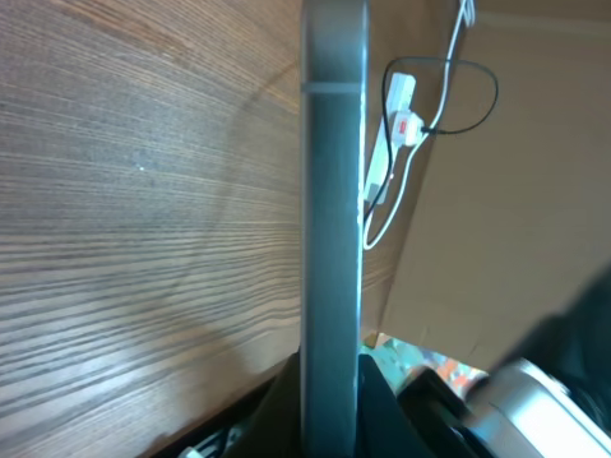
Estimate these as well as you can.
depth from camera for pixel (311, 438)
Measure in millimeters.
66 mm
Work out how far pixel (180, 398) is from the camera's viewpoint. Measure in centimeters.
41.0 cm
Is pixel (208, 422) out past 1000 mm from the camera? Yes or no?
no
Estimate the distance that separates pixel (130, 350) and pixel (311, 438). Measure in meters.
0.309 m
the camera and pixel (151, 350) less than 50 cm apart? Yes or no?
yes
